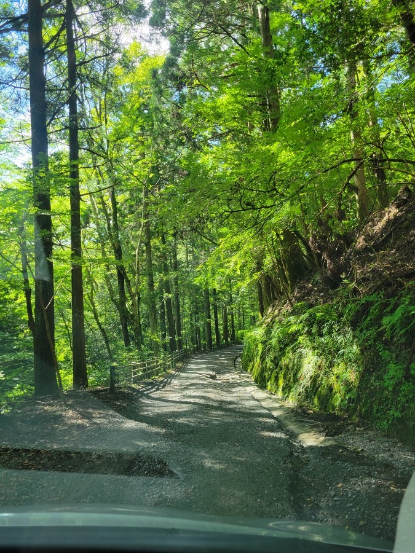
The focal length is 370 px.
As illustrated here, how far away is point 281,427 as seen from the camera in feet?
21.9

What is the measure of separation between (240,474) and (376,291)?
3992 mm

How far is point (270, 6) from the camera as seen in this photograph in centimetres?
938

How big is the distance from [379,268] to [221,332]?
50617 millimetres

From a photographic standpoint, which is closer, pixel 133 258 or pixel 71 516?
pixel 71 516

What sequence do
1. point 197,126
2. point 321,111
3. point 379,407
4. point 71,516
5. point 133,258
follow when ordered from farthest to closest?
point 133,258, point 197,126, point 321,111, point 379,407, point 71,516

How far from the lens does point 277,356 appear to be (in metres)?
10.8

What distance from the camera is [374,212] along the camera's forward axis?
29.4 ft

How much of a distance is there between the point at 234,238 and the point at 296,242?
12.7 feet

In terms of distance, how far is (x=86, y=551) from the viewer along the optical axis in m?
1.81

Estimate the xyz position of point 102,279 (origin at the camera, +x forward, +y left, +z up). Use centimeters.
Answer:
(2145, 605, -20)

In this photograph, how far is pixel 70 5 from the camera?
10680mm

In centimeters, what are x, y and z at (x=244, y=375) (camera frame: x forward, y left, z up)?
(1597, -159, -427)

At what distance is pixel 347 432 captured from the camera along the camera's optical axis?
17.3 feet

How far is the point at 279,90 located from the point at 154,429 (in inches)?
374

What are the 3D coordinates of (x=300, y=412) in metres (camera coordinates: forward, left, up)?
(7.15, -1.80, -2.62)

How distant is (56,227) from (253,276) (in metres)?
7.32

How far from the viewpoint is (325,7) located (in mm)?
5289

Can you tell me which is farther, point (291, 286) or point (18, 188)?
point (291, 286)

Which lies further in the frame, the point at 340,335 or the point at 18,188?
the point at 18,188

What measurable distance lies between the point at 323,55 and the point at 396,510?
605 centimetres

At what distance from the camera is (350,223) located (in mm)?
11492

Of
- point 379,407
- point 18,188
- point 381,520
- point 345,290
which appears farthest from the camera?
point 18,188
